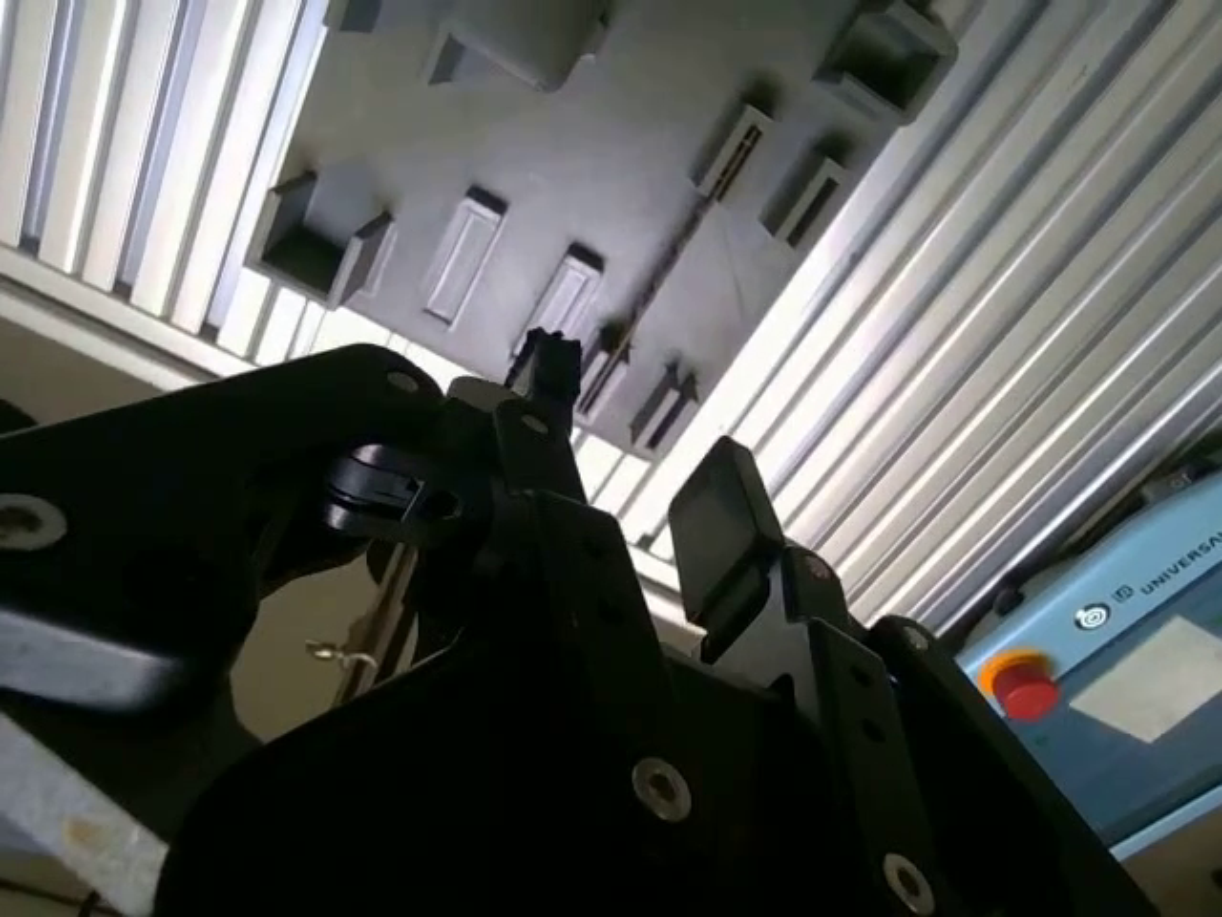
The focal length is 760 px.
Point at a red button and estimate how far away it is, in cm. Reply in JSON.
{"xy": [1024, 688], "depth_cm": 37.2}
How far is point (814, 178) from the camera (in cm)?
28.5
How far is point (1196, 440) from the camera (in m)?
0.369
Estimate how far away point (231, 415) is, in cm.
8.5
